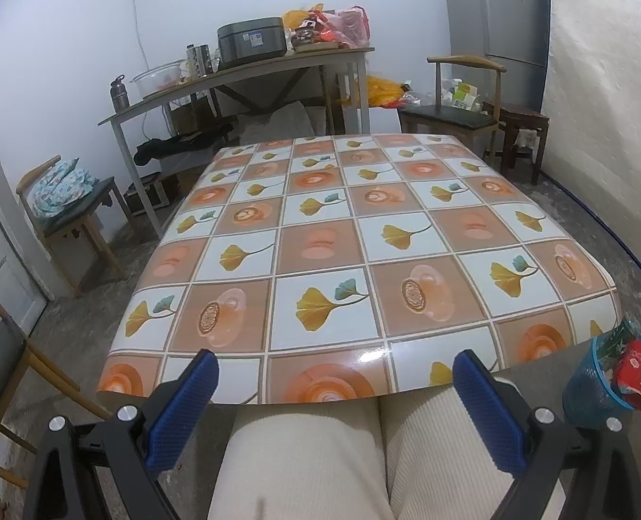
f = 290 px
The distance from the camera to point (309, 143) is 68.9 centimeters.
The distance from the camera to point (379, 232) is 35.2 centimeters.
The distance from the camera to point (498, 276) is 26.6 centimeters.
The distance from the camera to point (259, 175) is 56.2 centimeters.
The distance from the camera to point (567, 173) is 124.1 centimeters.
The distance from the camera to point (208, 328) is 26.4 centimeters.
